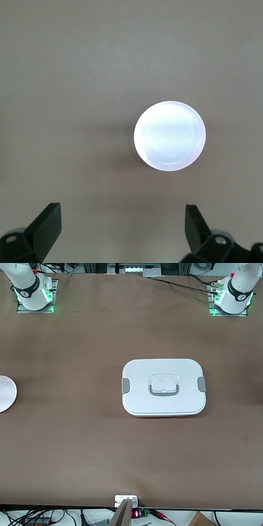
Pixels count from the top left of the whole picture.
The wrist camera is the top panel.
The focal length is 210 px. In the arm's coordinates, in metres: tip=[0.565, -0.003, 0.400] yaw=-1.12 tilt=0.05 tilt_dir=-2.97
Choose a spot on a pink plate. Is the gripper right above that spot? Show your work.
Pink plate: pixel (169, 135)
Spot straight below the gripper: (135, 130)
Error right in the picture ≈ 0.090 m
Error up in the picture ≈ -0.016 m
Picture right, in the arm's axes = (cos(yaw), sin(yaw)) = (cos(-1.12), sin(-1.12)) = (0.436, -0.900)
Picture up, in the arm's axes = (-sin(yaw), cos(yaw)) = (0.900, 0.436)
Move = error right × picture right + error up × picture up = 0.090 × (0.436, -0.900) + (-0.016) × (0.900, 0.436) = (0.025, -0.088) m
Target = tip + move = (0.565, -0.003) + (0.025, -0.088) = (0.590, -0.091) m
Distance to move = √(0.025² + (-0.088)²) = 0.091 m
Lined up (within 0.02 m)? 0.091 ≥ 0.02, so no
